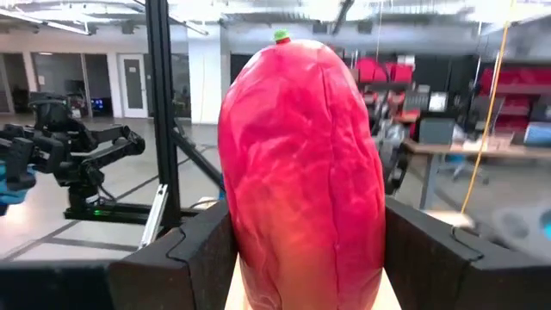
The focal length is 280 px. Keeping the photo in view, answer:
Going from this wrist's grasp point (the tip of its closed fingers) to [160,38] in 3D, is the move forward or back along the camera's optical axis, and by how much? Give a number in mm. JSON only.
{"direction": "forward", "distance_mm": 446}

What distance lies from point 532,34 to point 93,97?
707.9 cm

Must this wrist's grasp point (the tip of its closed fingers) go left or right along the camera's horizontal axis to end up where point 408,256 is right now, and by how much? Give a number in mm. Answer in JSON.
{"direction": "right", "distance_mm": 27}

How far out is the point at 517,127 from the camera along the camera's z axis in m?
3.826

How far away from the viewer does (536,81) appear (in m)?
3.966

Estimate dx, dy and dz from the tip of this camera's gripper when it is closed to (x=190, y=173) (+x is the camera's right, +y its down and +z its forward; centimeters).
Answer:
(-106.0, 18.9, 329.8)

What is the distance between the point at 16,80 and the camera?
4676 mm

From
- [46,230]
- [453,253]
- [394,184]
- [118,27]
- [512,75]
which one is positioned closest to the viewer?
[453,253]

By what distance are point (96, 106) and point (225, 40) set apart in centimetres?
261.3

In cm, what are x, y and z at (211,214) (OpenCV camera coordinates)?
(-2.0, 1.8, 8.4)

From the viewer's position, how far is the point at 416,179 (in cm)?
335.6

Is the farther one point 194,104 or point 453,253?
point 194,104

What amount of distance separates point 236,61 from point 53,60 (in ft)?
10.287

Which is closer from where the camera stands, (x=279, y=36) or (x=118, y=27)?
(x=279, y=36)

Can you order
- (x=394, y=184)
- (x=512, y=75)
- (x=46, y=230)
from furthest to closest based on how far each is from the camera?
(x=512, y=75) → (x=46, y=230) → (x=394, y=184)

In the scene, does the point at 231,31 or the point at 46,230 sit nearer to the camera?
the point at 46,230

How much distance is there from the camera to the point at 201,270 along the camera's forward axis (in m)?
0.066

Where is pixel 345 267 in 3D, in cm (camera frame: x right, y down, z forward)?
(2.0, 3.2, 7.9)

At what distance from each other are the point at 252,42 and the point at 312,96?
511.5cm

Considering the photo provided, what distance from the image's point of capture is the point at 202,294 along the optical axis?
0.219 feet

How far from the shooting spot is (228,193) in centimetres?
8.2

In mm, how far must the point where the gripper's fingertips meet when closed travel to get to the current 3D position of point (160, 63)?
559

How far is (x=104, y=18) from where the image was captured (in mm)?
4665

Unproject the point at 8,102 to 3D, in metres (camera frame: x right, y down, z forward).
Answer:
(-4.564, -0.928, 4.702)

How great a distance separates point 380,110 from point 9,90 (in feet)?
19.515

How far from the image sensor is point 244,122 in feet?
0.241

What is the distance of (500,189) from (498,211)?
688mm
